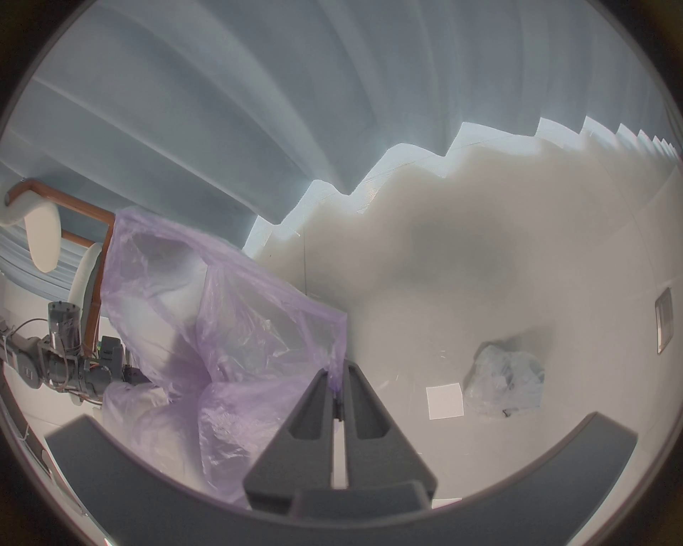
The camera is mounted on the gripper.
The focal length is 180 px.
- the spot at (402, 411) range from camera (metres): 0.255
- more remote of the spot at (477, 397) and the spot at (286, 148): spot at (286, 148)
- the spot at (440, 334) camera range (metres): 0.267
